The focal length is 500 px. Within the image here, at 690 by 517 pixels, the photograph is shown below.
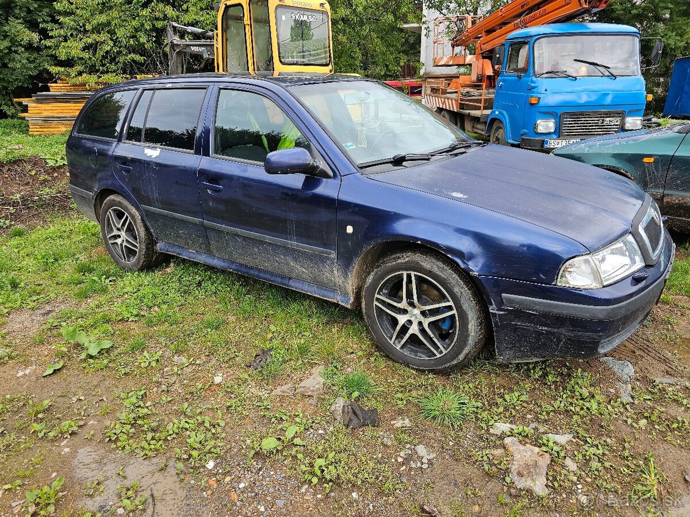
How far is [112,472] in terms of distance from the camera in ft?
8.54

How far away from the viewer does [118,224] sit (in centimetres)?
483

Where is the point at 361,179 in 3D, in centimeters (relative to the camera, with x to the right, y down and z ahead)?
(11, -50, 317)

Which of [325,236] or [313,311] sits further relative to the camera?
[313,311]

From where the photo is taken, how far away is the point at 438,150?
12.2 feet

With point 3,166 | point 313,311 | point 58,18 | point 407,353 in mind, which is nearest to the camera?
point 407,353

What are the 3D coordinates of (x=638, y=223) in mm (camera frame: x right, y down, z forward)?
(1716, -203, 2945)

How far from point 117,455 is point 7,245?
435 cm

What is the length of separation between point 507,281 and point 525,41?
6.96 metres

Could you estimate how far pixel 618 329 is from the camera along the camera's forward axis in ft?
8.82

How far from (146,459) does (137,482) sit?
0.16 metres

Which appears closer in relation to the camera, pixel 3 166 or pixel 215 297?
pixel 215 297

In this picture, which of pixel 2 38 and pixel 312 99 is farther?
pixel 2 38

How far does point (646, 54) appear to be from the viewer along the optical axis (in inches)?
632

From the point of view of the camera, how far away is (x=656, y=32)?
15.7m

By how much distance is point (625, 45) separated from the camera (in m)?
7.93

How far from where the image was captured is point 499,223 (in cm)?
272

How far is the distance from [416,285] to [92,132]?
3685mm

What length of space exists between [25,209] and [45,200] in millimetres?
357

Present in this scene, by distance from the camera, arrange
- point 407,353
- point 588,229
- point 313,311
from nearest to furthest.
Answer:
point 588,229 → point 407,353 → point 313,311

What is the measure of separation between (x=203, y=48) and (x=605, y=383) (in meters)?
11.0

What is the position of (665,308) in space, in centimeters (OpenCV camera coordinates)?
(245, 38, 385)

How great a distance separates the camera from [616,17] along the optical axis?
633 inches
